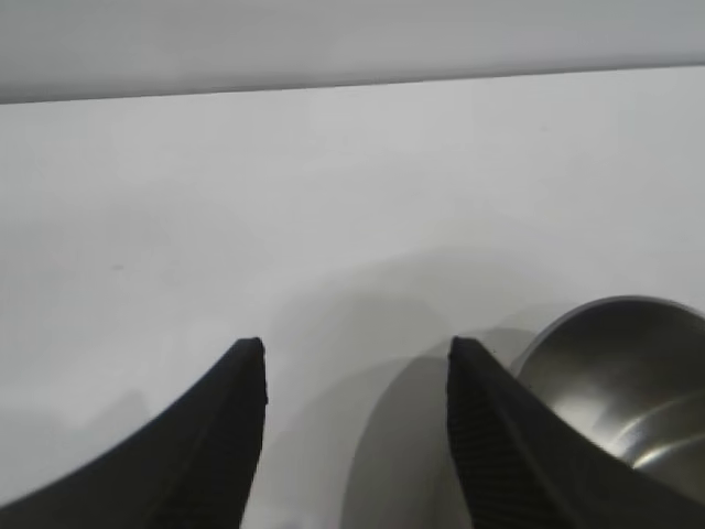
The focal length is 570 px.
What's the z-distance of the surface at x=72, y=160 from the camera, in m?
0.278 m.
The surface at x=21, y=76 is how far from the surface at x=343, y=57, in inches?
7.6 in.
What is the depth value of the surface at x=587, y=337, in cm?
28.6 cm.
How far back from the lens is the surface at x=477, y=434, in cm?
9.9 cm.
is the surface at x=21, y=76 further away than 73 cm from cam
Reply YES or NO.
NO.
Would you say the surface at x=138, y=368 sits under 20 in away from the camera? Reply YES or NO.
YES.
